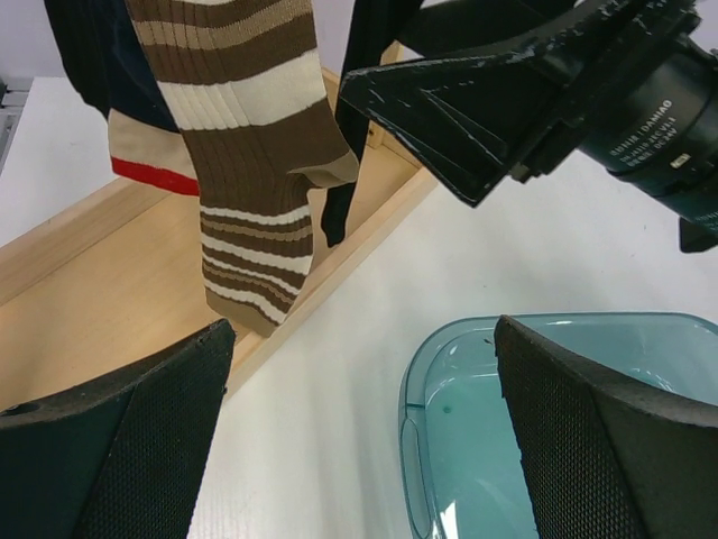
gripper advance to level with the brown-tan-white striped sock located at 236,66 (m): 0.09
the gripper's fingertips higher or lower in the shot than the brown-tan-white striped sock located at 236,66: lower
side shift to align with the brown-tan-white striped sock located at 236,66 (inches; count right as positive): -2
